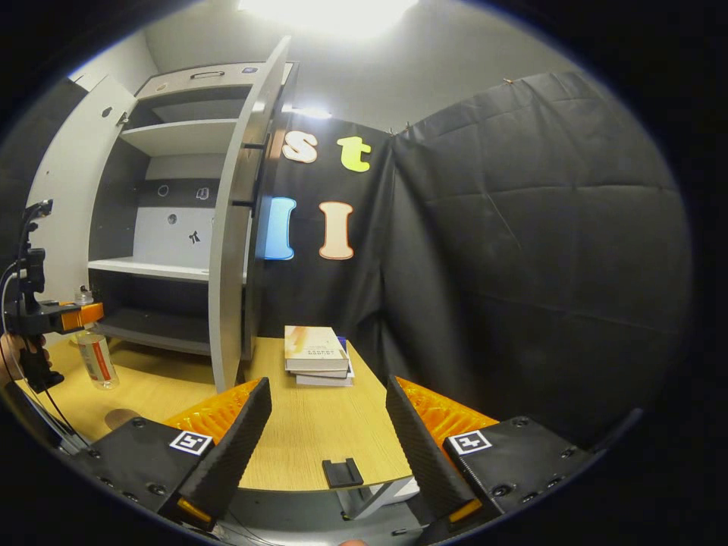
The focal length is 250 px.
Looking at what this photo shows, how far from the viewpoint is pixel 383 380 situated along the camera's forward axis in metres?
1.09

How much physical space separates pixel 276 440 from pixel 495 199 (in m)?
0.99

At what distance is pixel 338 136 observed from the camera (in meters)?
1.12

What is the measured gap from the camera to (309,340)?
718 millimetres

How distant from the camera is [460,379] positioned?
768 millimetres

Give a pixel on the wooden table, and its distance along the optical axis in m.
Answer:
[304,433], 0.422 m

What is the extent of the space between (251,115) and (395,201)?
102.2cm

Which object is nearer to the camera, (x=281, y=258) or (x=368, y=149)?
(x=281, y=258)

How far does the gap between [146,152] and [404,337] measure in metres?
1.33

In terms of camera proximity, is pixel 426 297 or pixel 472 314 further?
pixel 426 297

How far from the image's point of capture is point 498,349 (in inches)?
26.53

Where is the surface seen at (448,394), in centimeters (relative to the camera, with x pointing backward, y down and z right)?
(-78.8, 52.6, 34.8)

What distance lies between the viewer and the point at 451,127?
84.8 centimetres

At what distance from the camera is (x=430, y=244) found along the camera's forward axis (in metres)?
0.99

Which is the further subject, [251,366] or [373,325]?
[373,325]

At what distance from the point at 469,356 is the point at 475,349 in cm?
3.8

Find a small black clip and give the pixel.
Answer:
[341,472]

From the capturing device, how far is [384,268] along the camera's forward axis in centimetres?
118.7

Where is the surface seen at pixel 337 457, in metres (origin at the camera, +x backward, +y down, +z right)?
(-0.362, 0.438, -0.036)
